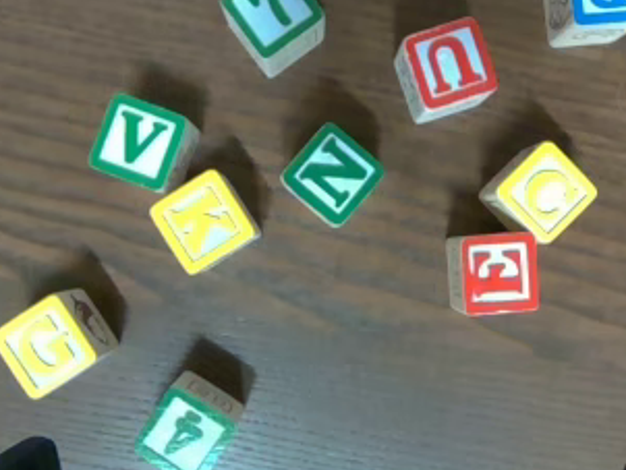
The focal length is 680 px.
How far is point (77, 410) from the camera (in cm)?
28.3
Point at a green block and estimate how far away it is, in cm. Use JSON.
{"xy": [330, 177], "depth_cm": 25.6}
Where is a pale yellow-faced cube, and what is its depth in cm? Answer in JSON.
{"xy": [537, 195], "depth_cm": 26.0}
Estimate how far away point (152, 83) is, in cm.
28.4
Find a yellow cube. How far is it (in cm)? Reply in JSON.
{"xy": [202, 218], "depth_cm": 25.5}
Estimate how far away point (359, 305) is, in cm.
28.7
